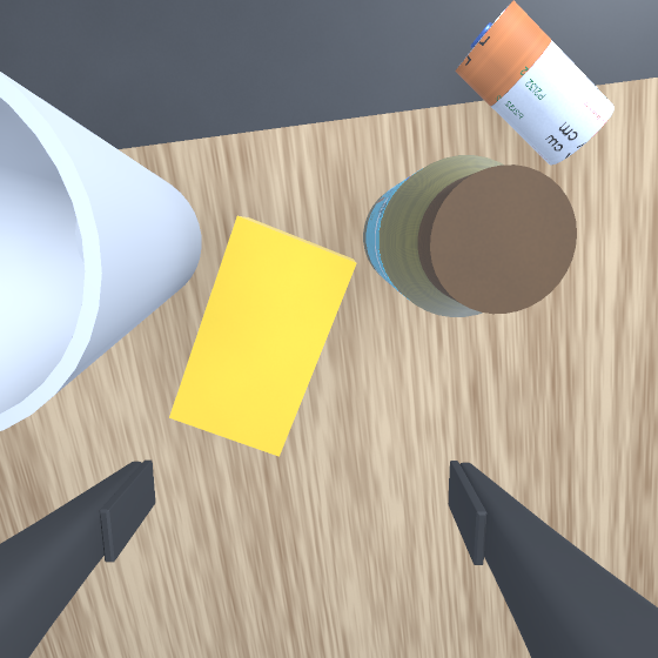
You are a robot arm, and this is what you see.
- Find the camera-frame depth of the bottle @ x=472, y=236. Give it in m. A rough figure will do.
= 0.09
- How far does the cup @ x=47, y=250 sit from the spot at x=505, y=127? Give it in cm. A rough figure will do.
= 18
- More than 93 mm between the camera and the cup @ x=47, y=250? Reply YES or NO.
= YES
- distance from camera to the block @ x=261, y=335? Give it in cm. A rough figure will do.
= 17
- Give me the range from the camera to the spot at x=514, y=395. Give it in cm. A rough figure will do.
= 20
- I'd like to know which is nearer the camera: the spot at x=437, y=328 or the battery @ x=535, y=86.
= battery @ x=535, y=86
